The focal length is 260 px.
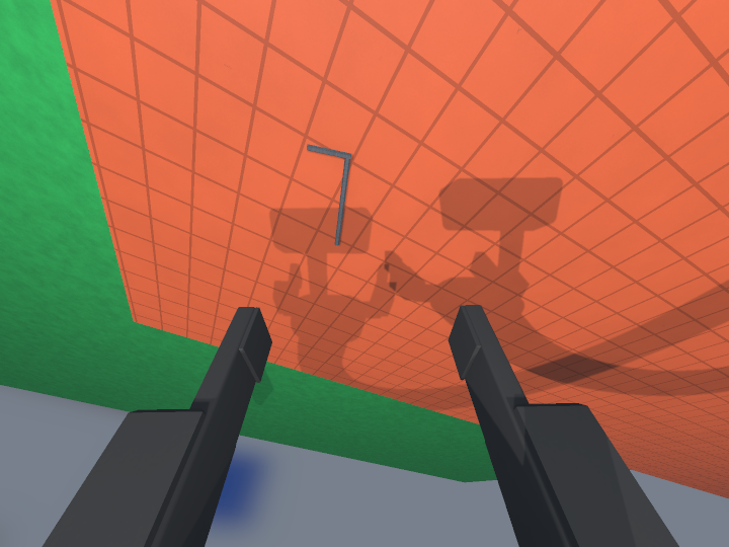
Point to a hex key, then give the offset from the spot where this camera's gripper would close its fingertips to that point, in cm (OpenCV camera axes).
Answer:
(343, 184), offset (-1.3, -7.7, 8.6)

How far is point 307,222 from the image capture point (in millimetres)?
203

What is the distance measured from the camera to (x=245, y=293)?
27.6 centimetres

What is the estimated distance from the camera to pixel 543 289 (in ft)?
0.759

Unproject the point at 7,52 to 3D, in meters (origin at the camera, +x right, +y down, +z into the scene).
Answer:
(-0.906, -0.561, 0.655)

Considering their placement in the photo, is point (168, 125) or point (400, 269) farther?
point (400, 269)

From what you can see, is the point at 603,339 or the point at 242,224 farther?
the point at 603,339

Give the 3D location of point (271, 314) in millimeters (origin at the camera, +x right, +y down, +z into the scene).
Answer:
(-108, 48, 300)

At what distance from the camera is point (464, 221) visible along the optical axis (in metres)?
0.189

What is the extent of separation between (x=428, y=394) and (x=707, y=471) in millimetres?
760

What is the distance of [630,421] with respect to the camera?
431 millimetres

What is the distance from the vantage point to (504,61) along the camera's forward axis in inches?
4.92

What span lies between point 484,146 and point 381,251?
0.103 metres

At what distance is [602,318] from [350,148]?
0.285 meters

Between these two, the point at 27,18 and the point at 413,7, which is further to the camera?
the point at 27,18

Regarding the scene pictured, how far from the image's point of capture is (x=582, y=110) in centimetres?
13.6

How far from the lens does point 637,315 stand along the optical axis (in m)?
0.244

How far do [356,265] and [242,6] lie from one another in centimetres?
16.9
